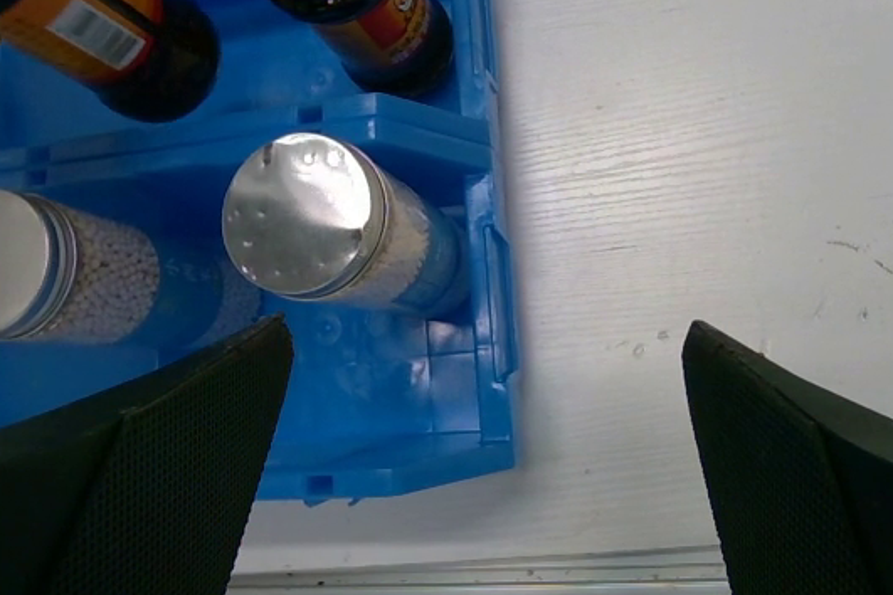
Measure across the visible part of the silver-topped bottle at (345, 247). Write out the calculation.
Physical size ≈ 5.4 cm
Edge pixels: (338, 301), (359, 150)
Size in pixels = √((359 - 338)² + (301 - 150)²) = 152 px
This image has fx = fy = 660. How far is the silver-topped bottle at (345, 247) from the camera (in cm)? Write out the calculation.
Distance from the camera = focal length × physical size / size in pixels = 660 × 5.4 / 152 = 23.4 cm
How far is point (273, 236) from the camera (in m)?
0.225
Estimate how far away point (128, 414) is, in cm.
9.0
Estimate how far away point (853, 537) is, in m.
0.076
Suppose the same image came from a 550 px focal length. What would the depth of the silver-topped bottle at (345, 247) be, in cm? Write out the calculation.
Distance from the camera = focal length × physical size / size in pixels = 550 × 5.4 / 152 = 19.5 cm
